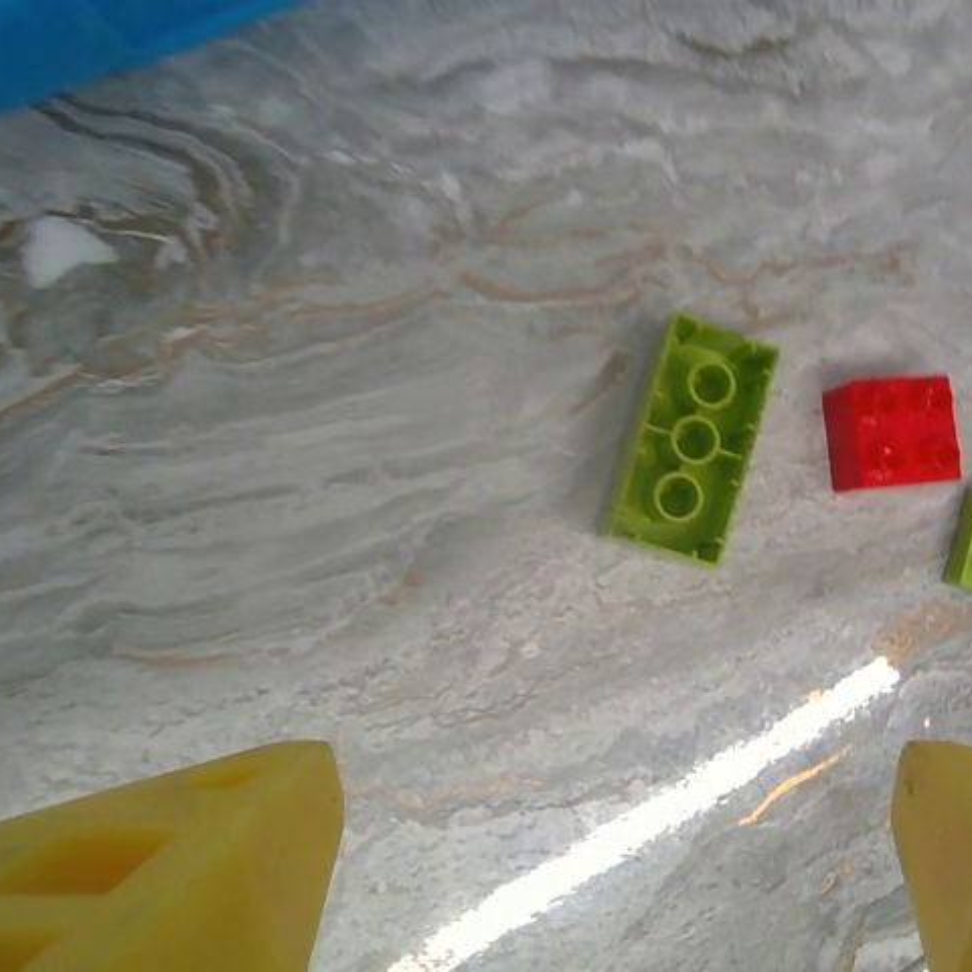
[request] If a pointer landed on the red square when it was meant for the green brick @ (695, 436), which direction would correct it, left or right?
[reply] Left.
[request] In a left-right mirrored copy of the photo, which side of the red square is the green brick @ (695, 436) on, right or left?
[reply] Right.
